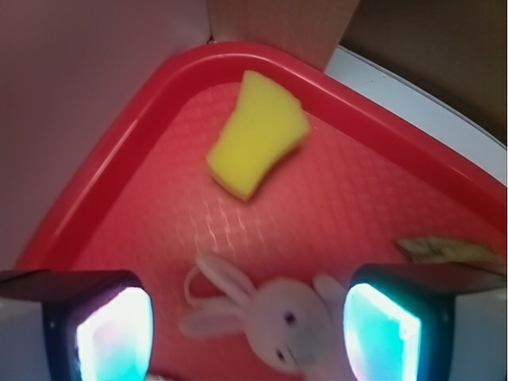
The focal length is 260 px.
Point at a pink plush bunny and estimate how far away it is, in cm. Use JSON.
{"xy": [290, 321], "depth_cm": 10.2}
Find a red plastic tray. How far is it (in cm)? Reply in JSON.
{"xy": [369, 182], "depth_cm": 14.4}
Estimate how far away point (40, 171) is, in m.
0.11
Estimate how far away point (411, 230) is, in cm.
13.9
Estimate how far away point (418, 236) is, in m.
0.14
